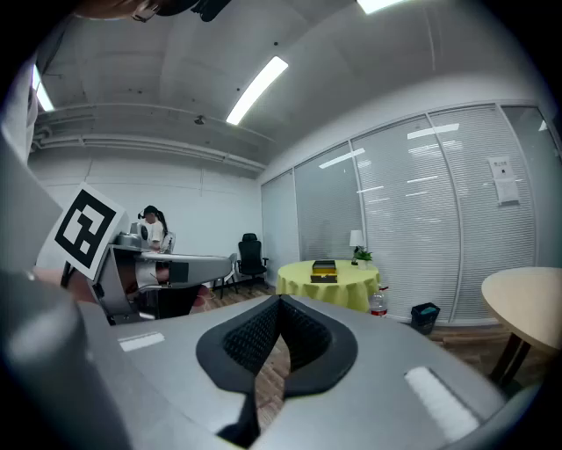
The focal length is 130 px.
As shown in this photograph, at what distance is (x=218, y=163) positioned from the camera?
2.776m

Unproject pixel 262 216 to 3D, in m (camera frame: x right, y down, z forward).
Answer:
(-0.464, -0.245, 3.183)

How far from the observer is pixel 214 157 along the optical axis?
7.683 feet

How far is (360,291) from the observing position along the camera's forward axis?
2.683ft

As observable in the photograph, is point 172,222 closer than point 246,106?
No

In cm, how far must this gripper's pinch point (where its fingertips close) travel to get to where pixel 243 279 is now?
316.4

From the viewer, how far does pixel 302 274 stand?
3.800 feet

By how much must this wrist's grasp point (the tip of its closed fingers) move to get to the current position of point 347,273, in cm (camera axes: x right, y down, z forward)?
(58.1, 35.6, 94.5)

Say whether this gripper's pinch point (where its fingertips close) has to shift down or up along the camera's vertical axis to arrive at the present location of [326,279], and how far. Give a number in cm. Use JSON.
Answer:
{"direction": "down", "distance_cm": 32.1}

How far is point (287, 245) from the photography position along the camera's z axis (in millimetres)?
2513

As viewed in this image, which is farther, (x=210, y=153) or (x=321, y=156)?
(x=210, y=153)

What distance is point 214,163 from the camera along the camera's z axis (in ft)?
8.946

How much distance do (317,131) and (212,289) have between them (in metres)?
3.641

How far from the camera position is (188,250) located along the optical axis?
2.288m

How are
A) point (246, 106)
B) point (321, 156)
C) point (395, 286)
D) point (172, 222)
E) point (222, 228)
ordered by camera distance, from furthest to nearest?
1. point (222, 228)
2. point (172, 222)
3. point (321, 156)
4. point (246, 106)
5. point (395, 286)

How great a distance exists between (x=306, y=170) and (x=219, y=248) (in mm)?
2341

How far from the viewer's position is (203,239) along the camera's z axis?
2.486 meters

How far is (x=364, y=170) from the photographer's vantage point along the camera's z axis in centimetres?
147.9

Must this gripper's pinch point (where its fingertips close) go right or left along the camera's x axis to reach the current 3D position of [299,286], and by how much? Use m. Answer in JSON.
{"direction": "right", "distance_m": 0.146}

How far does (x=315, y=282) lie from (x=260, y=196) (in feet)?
8.864

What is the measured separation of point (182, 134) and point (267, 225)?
2.737m

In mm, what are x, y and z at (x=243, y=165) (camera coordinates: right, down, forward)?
(-847, -1378, 2779)

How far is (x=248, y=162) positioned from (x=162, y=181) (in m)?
1.831

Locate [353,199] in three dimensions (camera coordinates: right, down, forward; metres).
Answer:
(0.954, -0.367, 1.612)

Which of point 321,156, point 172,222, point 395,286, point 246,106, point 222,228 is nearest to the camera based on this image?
point 395,286

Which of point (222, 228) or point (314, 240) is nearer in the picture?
point (314, 240)

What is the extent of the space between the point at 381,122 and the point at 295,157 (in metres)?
1.541
